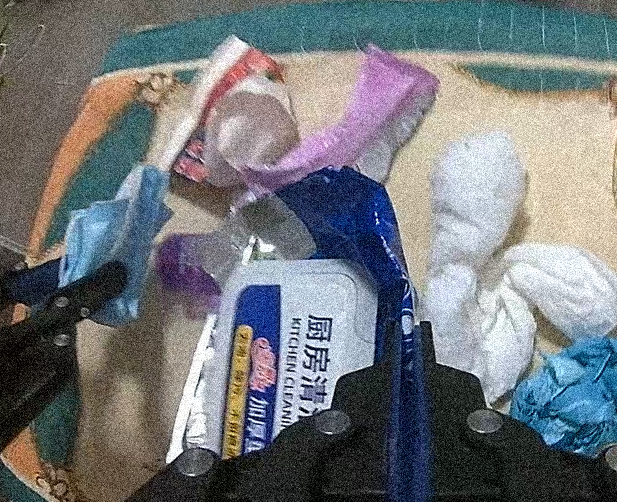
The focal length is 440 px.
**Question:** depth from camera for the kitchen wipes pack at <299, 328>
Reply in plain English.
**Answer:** In this image, the depth of the kitchen wipes pack at <299, 328> is roughly 14.5 centimeters.

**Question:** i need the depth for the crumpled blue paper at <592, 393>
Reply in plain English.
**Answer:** In this image, the depth of the crumpled blue paper at <592, 393> is roughly 13.4 centimeters.

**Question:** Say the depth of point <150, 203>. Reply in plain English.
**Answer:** In camera coordinates, point <150, 203> has a depth of 21.9 centimeters.

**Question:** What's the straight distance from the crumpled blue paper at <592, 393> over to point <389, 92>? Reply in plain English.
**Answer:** As the crow flies, the crumpled blue paper at <592, 393> to point <389, 92> is 17.3 centimeters.

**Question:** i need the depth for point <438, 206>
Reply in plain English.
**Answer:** From the look of it, point <438, 206> is 18.3 centimeters from the camera.

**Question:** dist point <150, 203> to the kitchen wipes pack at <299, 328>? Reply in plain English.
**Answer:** The real-world distance between point <150, 203> and the kitchen wipes pack at <299, 328> is approximately 12.0 centimeters.

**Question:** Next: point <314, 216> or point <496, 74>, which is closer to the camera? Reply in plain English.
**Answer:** Comparing how far point <314, 216> and point <496, 74> are from the camera, the nearer is point <314, 216>.

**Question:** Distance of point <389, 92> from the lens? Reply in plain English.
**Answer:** The distance from the camera to point <389, 92> comes out to 21.5 centimeters.

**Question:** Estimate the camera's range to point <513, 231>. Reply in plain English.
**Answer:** Relative to the camera, point <513, 231> sits at a depth of 19.1 centimeters.

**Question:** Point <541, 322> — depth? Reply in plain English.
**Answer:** Point <541, 322> sits 17.0 centimeters from the camera.

